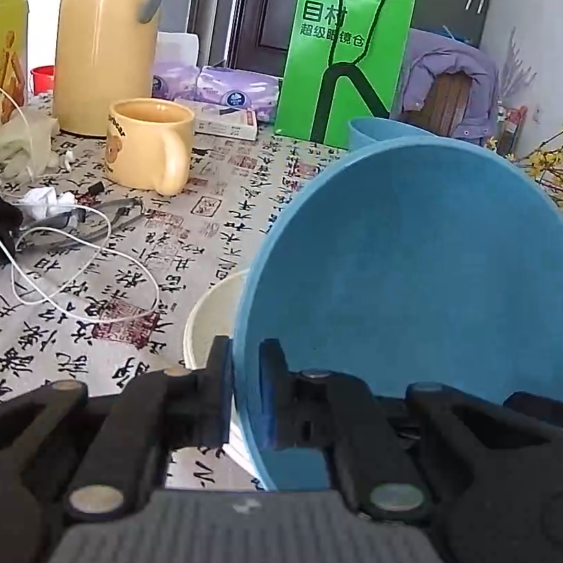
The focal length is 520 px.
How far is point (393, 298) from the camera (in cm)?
19.7
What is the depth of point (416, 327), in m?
0.199
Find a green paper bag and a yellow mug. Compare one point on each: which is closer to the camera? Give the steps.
Green paper bag: at (351, 21), depth ≈ 69.9 cm
Yellow mug: at (150, 136), depth ≈ 50.2 cm
Depths: 50.2 < 69.9
Closer: yellow mug
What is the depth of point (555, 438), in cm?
6.7
